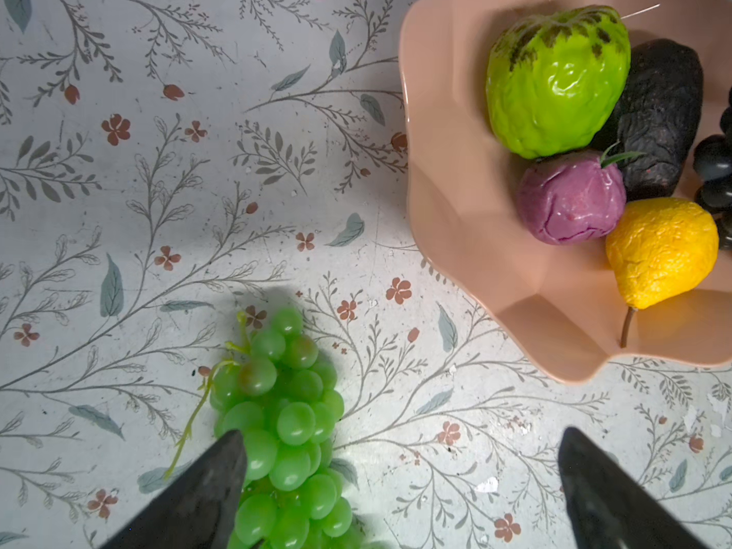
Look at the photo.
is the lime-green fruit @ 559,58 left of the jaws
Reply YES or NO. NO
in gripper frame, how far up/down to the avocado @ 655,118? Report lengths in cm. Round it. up 6 centimeters
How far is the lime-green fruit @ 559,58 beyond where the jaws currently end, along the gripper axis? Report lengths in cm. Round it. approx. 12 centimeters
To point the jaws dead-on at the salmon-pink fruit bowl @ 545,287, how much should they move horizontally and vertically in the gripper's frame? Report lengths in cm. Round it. right 9 centimeters and down 3 centimeters
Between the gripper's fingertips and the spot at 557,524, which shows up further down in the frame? the spot at 557,524
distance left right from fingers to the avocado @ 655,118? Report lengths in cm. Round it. right 14 centimeters
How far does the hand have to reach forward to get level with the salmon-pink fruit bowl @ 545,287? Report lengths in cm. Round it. approx. 12 centimeters
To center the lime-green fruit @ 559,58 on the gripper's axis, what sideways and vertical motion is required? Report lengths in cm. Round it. right 8 centimeters and up 9 centimeters
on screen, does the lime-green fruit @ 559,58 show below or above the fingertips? above
